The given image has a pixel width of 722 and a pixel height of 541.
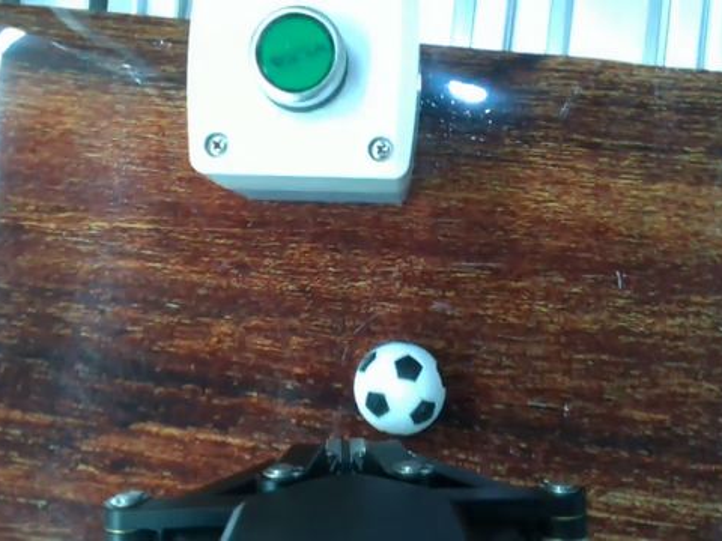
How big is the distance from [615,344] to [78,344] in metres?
0.228

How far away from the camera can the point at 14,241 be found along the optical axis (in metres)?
0.297

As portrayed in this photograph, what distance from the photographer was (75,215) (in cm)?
29.6

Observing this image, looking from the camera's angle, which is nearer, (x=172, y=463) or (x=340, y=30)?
(x=340, y=30)

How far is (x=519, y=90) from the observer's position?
0.935ft

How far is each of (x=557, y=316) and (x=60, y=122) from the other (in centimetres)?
22.9

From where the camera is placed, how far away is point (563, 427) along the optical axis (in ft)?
0.926

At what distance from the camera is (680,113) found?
0.282m

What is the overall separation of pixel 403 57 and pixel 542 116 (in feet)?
0.308

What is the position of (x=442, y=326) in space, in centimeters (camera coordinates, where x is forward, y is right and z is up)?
(28.6, 3.5, -2.4)

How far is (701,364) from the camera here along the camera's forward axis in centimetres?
27.9

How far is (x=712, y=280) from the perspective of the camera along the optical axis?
0.279m

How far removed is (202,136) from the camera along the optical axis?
8.56 inches

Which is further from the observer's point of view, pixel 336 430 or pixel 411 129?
pixel 336 430

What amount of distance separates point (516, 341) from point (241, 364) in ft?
0.383

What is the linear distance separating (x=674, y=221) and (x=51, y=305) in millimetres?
266

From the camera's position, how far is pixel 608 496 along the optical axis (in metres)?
0.281

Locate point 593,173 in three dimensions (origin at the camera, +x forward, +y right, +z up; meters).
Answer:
(0.283, 0.096, 0.040)

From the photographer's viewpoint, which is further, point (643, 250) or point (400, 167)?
point (643, 250)

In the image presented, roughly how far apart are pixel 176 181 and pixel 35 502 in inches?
5.97

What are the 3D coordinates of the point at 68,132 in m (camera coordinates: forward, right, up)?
(0.296, -0.128, 0.060)
